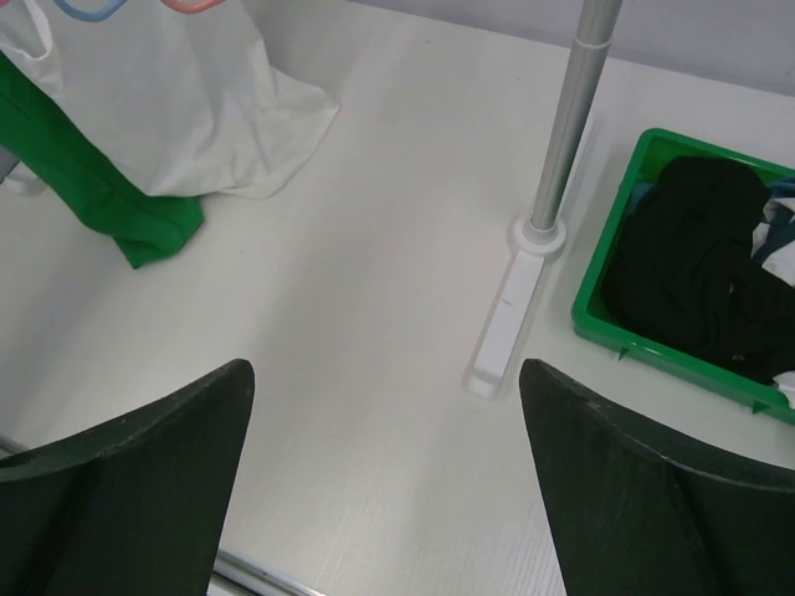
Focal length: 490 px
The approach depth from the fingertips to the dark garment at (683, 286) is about 19.7 centimetres.
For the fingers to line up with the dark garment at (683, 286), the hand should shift 25.1 centimetres right.
